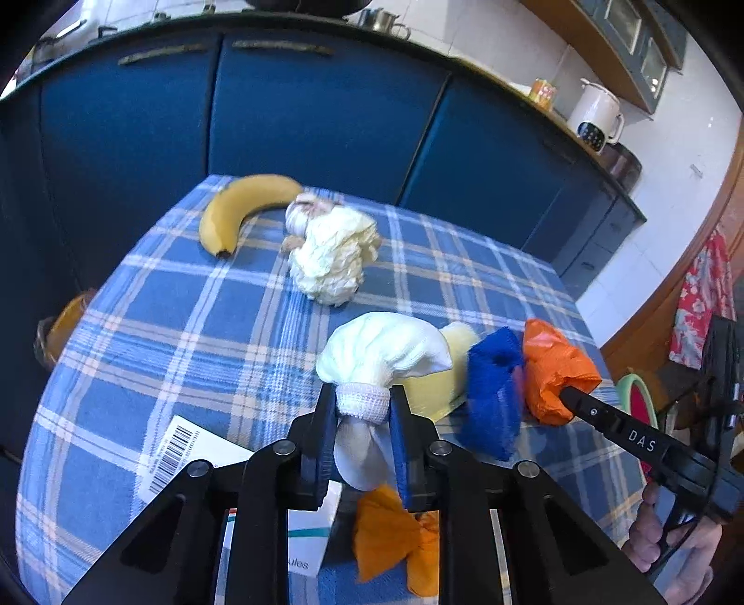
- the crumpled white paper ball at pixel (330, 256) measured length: 0.067 metres
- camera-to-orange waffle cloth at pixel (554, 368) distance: 0.176 metres
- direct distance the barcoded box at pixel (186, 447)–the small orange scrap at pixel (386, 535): 0.101 metres
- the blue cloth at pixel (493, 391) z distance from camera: 0.151 metres
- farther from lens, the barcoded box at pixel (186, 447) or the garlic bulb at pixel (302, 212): the garlic bulb
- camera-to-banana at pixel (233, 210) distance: 0.224 metres
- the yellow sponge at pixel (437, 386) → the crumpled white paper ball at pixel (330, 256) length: 0.105 metres
